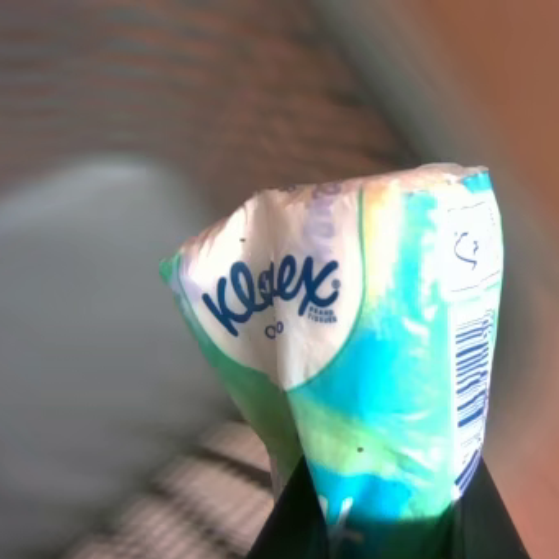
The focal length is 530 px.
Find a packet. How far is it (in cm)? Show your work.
Position in the image: (335, 286)
Opposite edges: (302, 185), (467, 482)
Span in pixels = sqrt((467 - 302)**2 + (482 - 185)**2) = 340 px
Actual span ~ 4.7 cm
Depth = focal length * actual span / span in pixels = 530 * 4.7 / 340 = 7.3 cm
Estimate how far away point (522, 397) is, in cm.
57.9
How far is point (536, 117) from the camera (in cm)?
55.6
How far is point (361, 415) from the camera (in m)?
0.071
